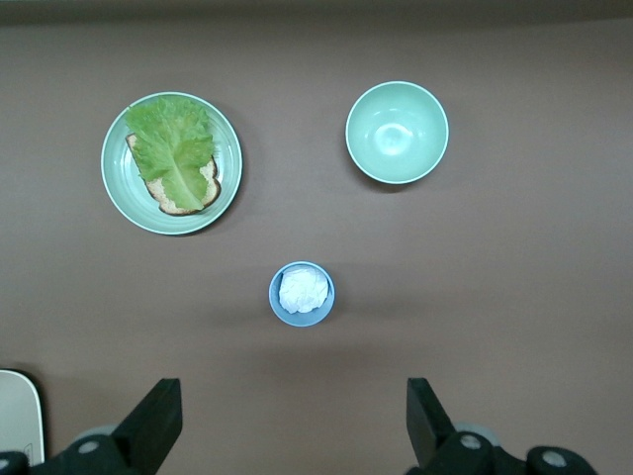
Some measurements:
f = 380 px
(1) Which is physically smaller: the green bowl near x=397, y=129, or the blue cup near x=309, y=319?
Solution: blue cup
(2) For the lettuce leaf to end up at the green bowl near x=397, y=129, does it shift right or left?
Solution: right
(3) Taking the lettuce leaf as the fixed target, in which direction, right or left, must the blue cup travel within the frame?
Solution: left
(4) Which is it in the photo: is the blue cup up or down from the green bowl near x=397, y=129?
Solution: down
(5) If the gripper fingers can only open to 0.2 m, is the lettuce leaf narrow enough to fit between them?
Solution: Yep
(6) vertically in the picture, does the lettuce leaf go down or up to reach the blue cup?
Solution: down
